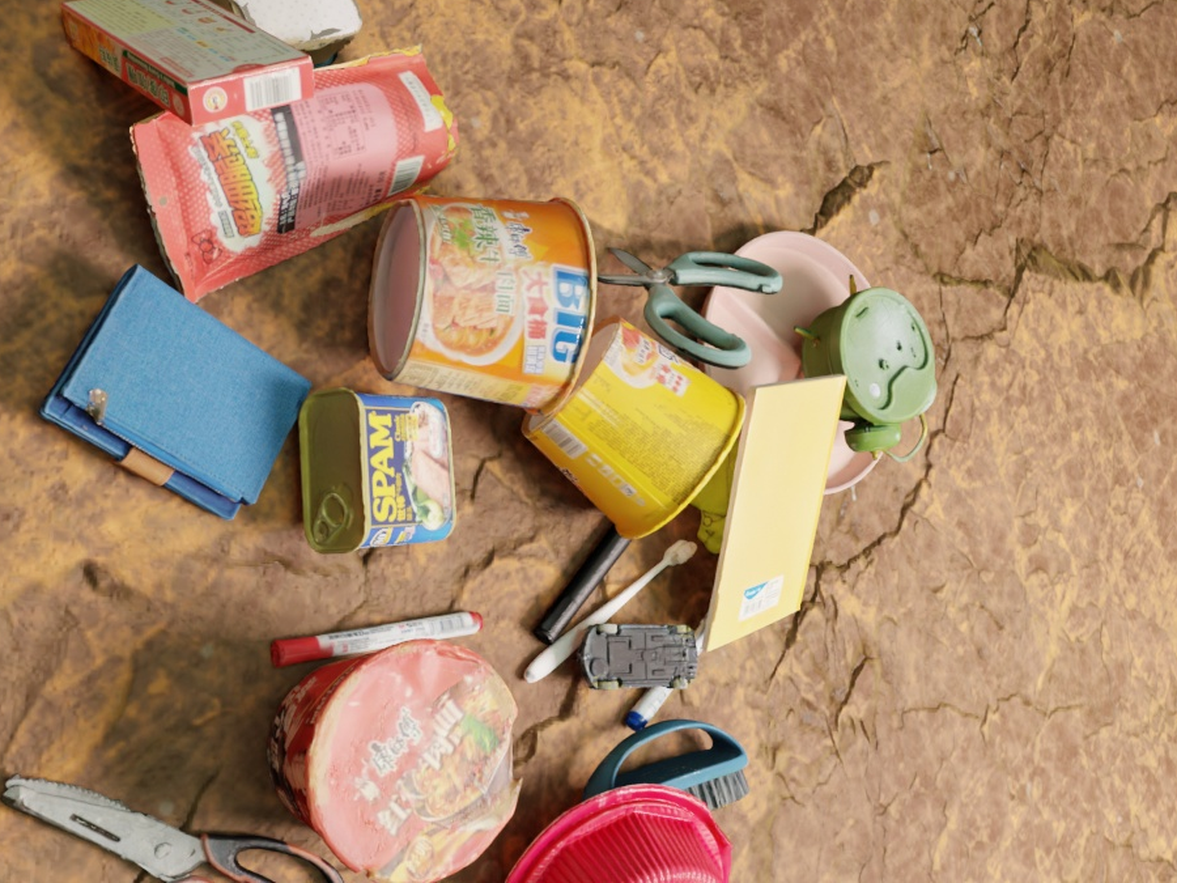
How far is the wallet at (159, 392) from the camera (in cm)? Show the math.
Edges: (84, 336), (278, 454)
Real span across the line of sight ≈ 13.6 cm
Span in the image = sqrt((278 - 84)^2 + (454 - 336)^2) = 227 px
Focal length ≈ 1200 px
Distance from the camera = focal length * real span / span in the image = 1200 * 13.6 / 227 = 71.9 cm
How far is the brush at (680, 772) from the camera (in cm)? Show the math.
Edges: (590, 777), (748, 790)
Real span across the line of sight ≈ 11.7 cm
Span in the image = sqrt((748 - 590)^2 + (790 - 777)^2) = 159 px
Distance from the camera = focal length * real span / span in the image = 1200 * 11.7 / 159 = 88.3 cm
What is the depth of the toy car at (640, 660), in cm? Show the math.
Edges: (580, 656), (699, 656)
Real span across the line of sight ≈ 8.7 cm
Span in the image = 699 - 580 = 119 px
Distance from the camera = focal length * real span / span in the image = 1200 * 8.7 / 119 = 87.7 cm
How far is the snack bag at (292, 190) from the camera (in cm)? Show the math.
Edges: (151, 221), (439, 88)
Real span across the line of sight ≈ 20.1 cm
Span in the image = sqrt((439 - 151)^2 + (221 - 88)^2) = 317 px
Distance from the camera = focal length * real span / span in the image = 1200 * 20.1 / 317 = 76.1 cm
